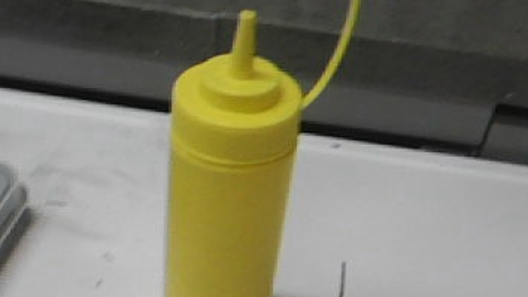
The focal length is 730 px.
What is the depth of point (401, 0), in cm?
60.7
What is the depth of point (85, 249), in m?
0.491
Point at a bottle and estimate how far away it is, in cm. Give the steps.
Position in the image: (239, 105)
Endpoints: (171, 116), (295, 157)
Apparent size = sqrt((295 - 171)^2 + (157 - 116)^2) = 131 px
True size ≈ 6.1 cm
Distance = focal length * true size / apparent size = 730 * 6.1 / 131 = 34.0 cm
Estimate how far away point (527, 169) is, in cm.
59.8
